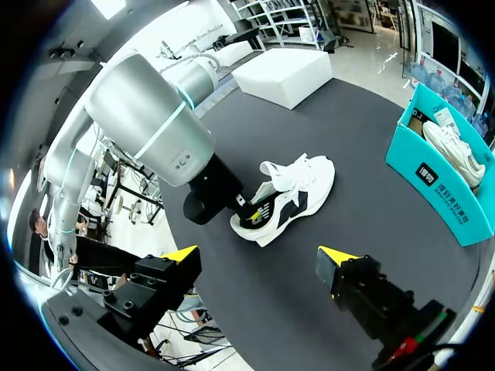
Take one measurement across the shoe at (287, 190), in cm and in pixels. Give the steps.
Actual size ≈ 23.9 cm
Edges: (259, 244), (306, 157)
Apparent size = sqrt((306 - 259)^2 + (244 - 157)^2) = 99 px
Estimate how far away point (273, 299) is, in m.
0.339
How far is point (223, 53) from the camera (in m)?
1.052
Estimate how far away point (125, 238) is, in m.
2.184
